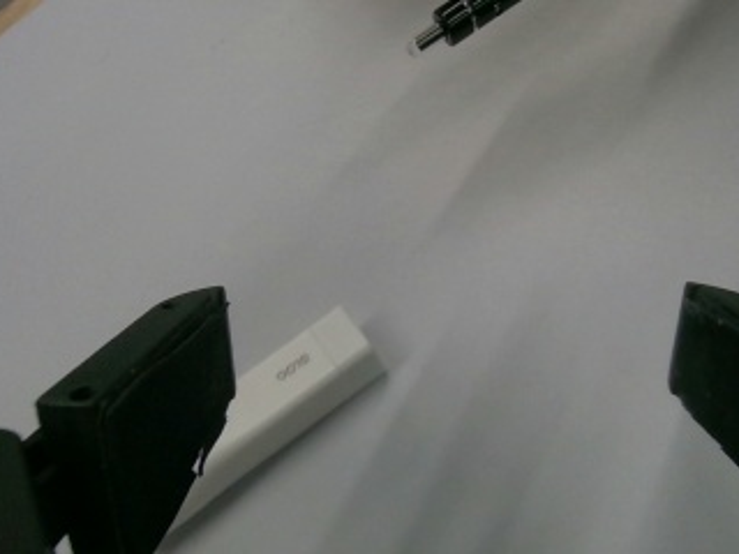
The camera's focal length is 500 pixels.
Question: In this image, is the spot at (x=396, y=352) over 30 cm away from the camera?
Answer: nope

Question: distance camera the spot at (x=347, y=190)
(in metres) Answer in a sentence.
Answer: The camera sees the spot at (x=347, y=190) at a depth of 0.203 m.

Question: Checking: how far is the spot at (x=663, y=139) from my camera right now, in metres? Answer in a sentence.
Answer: The spot at (x=663, y=139) has a depth from the camera of 0.175 m.

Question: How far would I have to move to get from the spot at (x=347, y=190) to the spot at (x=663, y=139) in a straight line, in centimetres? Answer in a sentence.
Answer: A string stretched from the spot at (x=347, y=190) to the spot at (x=663, y=139) would measure 12.0 cm.

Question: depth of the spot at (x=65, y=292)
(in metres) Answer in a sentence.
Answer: Looking through the camera, the spot at (x=65, y=292) is about 0.215 m away.

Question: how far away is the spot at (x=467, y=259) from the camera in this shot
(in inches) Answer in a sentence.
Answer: Seen from the camera, the spot at (x=467, y=259) lies at a depth of 6.8 in.

